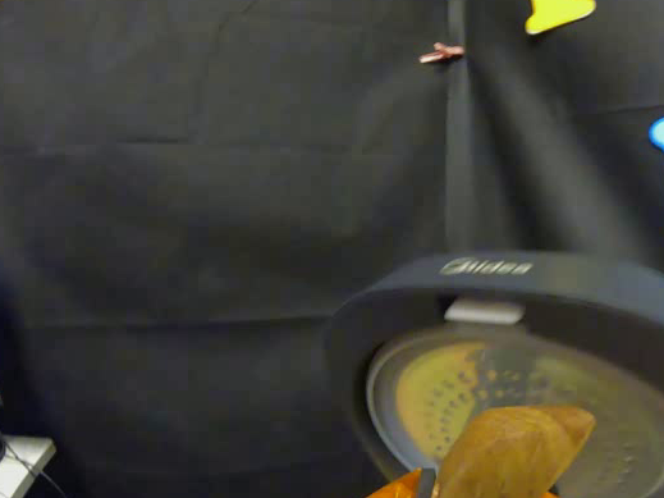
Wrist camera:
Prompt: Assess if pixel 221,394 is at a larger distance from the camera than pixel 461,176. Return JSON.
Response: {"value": false}

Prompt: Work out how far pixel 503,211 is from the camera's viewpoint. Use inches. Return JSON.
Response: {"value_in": 37.4}

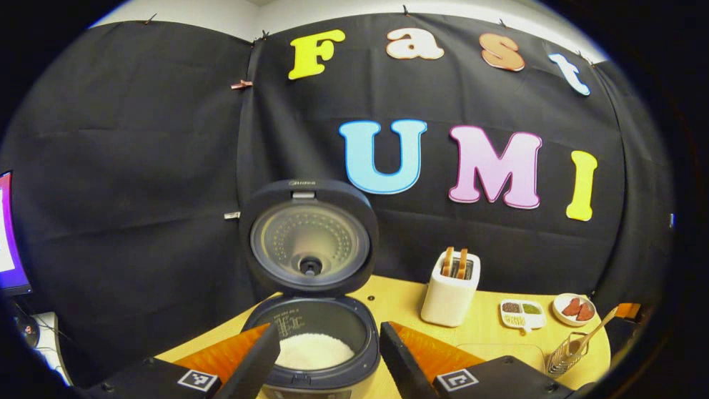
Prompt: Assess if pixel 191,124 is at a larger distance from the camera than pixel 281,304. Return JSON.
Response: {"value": true}

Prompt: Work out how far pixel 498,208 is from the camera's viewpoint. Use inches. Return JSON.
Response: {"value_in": 25.8}

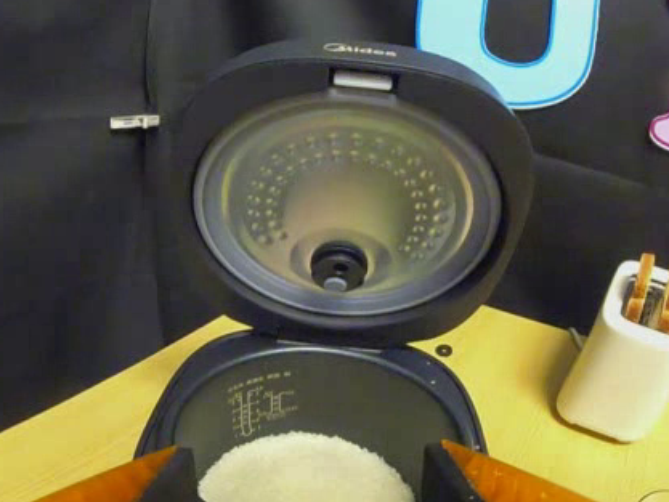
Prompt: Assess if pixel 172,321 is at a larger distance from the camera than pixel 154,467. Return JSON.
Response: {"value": true}

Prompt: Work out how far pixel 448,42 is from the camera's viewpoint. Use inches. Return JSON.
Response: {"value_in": 28.3}

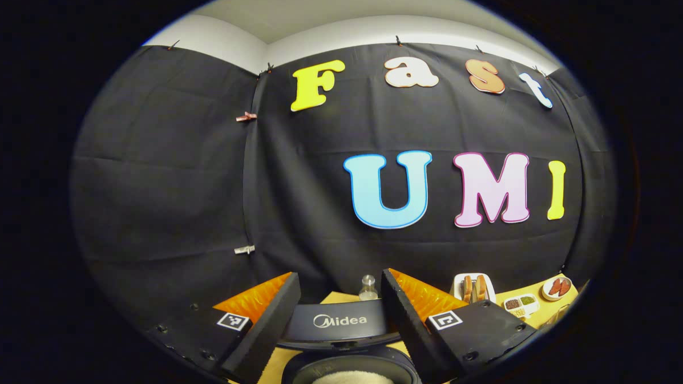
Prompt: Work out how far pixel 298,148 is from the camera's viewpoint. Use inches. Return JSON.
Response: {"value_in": 31.6}

